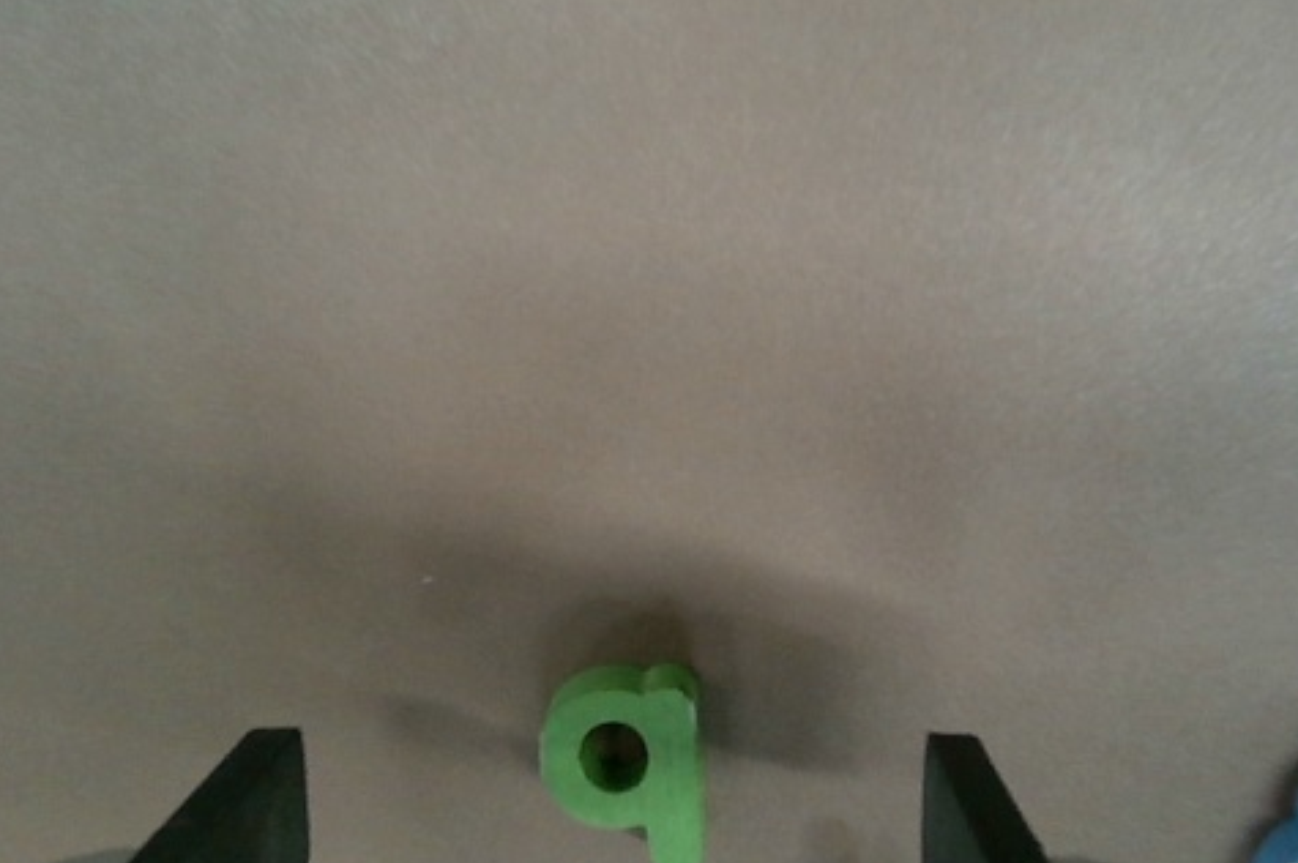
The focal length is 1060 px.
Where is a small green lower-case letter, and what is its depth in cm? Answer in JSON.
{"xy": [621, 749], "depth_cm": 16.7}
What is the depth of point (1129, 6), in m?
0.141
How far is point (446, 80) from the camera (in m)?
0.144
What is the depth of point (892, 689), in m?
0.164
